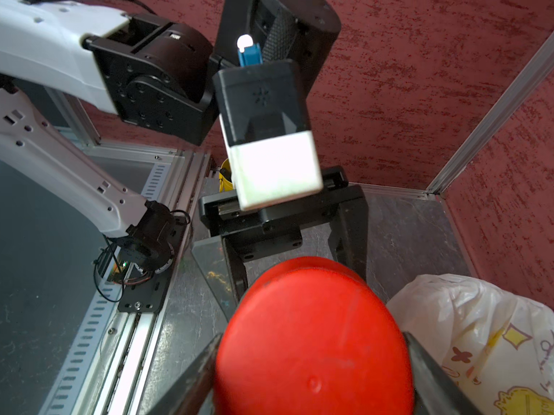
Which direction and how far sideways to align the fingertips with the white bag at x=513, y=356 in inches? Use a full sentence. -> Lining my fingers up with the white bag takes a sideways move of 8.4 inches to the right.
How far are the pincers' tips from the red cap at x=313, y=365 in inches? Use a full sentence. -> Right now, the red cap is 0.9 inches from the gripper tips.
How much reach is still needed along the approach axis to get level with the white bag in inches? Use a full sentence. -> In the pointing direction, the distance still to close between the jaws and the white bag is 4.0 inches.
